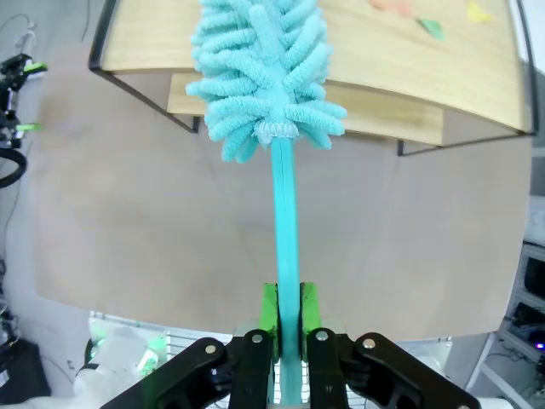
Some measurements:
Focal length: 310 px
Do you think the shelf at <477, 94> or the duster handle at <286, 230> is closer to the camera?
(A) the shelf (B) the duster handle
(B) the duster handle
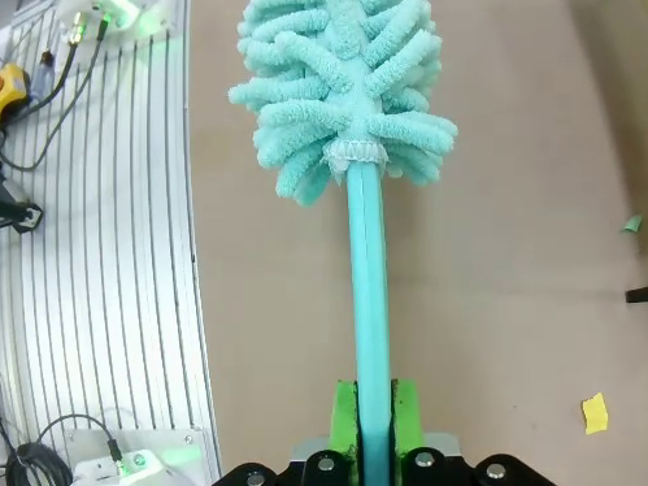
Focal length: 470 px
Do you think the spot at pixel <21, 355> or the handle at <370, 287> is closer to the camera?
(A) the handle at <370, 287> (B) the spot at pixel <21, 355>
(A) the handle at <370, 287>
